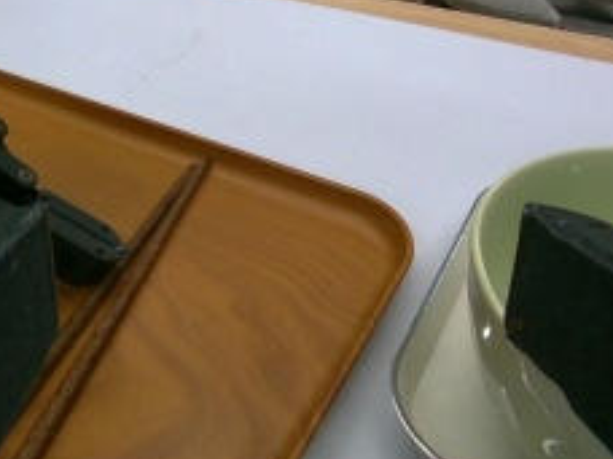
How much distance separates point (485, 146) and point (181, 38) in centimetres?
22.8

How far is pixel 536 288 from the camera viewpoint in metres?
0.098

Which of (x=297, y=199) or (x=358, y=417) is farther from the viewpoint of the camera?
(x=297, y=199)

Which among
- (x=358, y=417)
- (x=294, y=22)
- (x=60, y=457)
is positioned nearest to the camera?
(x=60, y=457)

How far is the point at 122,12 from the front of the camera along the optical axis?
450 mm

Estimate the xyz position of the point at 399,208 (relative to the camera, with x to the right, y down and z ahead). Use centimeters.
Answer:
(4.2, -1.0, 27.9)

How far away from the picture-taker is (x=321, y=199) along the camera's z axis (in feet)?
0.891

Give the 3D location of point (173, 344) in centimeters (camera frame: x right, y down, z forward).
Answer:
(-4.9, 4.2, 21.0)

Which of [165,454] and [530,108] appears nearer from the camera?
[165,454]

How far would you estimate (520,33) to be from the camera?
1.582 feet

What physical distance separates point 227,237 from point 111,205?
0.197 ft

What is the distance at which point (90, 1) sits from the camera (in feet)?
1.528

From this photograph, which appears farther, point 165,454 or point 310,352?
point 310,352

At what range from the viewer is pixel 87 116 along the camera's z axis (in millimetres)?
318

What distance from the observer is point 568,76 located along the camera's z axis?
38.2cm

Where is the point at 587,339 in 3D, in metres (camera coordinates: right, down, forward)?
(0.039, 0.015, 0.088)

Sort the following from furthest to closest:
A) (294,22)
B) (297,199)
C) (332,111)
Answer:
(294,22) → (332,111) → (297,199)

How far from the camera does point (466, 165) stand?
0.307m

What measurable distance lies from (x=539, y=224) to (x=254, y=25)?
1.240ft

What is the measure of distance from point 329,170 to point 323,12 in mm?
212

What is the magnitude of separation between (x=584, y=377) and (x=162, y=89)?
0.317 m

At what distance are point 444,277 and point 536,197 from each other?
0.045m

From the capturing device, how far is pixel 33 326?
3.28 inches
